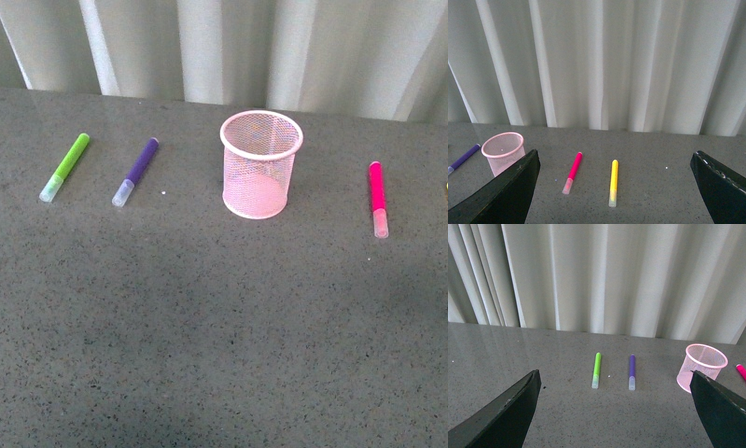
Q: Need the left-right offset of the pink pen near (572,173) wrt the fingertips. Use centimetres. No need to be exact.
A: left: 7 centimeters
Q: Would the hand remain short of the pink pen near (572,173) following a 57 centimeters forward move along its axis? Yes or no?
A: no
